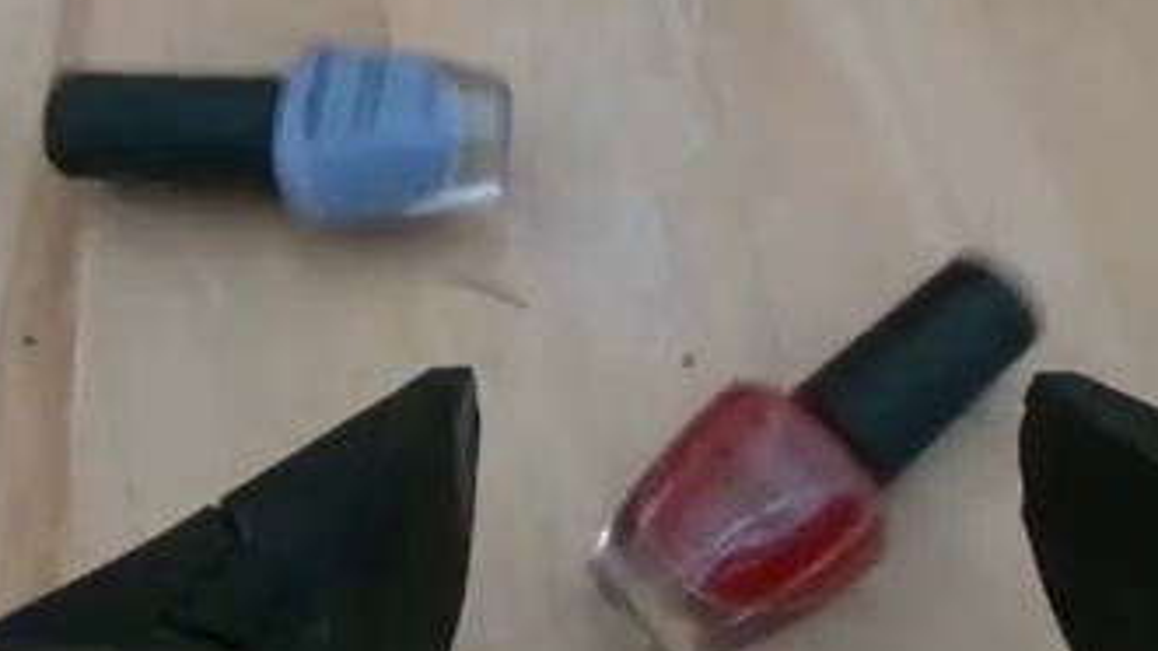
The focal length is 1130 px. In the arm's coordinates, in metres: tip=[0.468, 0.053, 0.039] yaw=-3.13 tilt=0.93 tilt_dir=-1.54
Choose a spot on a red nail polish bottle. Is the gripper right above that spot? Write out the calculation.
Red nail polish bottle: at (739, 540)
Going straight down, the gripper lands at: (728, 499)
Error right in the picture ~ 0.002 m
Error up in the picture ~ -0.005 m
Picture right, in the arm's axes = (cos(yaw), sin(yaw)) = (cos(-3.13), sin(-3.13)) = (-1.000, -0.012)
Picture up, in the arm's axes = (-sin(yaw), cos(yaw)) = (0.012, -1.000)
Move = error right * picture right + error up * picture up = 0.002 * (-1.000, -0.012) + (-0.005) * (0.012, -1.000) = (-0.002, 0.005) m
Goal = tip + move = (0.468, 0.053) + (-0.002, 0.005) = (0.466, 0.058) m
Length of the move = sqrt((-0.002)**2 + 0.005**2) = 0.005 m
Lined up (within 0.02 m)? 0.005 < 0.02, so yes
